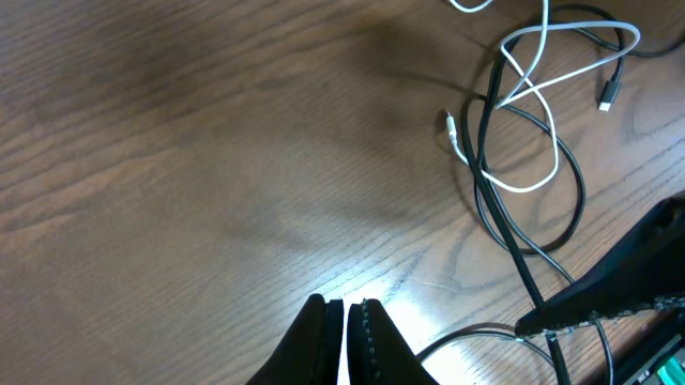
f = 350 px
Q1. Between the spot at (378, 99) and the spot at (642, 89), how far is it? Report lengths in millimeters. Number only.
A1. 275

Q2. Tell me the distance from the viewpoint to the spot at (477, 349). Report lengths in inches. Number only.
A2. 12.2

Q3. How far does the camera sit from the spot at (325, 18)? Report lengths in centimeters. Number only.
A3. 29.0

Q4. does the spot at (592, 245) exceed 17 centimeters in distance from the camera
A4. Yes

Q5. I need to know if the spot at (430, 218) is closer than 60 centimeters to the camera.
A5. Yes

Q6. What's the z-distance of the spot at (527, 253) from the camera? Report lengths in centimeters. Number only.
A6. 32.0

